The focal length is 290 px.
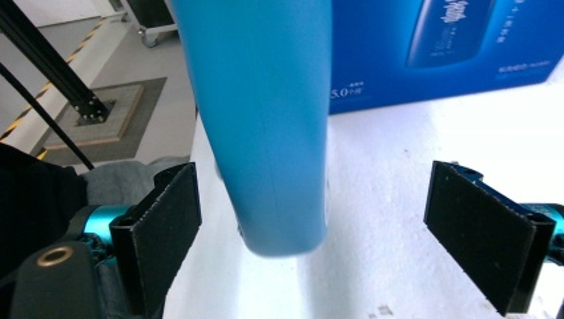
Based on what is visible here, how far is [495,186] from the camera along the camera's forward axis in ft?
0.779

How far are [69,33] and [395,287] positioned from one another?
3.578 meters

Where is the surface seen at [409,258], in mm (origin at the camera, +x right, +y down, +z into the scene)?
(94, 74, 213)

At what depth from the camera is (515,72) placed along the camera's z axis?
0.935 ft

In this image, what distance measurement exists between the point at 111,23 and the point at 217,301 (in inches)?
127.81

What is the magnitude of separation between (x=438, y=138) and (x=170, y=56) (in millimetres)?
2143

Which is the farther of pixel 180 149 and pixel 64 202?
pixel 180 149

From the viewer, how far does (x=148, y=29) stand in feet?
7.154

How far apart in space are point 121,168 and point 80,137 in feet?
4.767

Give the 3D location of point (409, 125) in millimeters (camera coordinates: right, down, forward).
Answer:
(130, -34, 294)

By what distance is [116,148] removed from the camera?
1.495 m

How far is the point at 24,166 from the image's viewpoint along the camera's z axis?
1.188ft

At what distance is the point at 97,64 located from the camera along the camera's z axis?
7.201 ft

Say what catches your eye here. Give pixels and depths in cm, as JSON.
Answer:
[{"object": "carton", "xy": [439, 51], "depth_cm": 26.3}]

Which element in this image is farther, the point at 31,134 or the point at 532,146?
the point at 31,134

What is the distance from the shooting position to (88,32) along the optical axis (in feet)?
8.909

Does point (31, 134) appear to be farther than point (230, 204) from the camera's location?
Yes

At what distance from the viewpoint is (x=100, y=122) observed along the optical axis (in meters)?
1.629
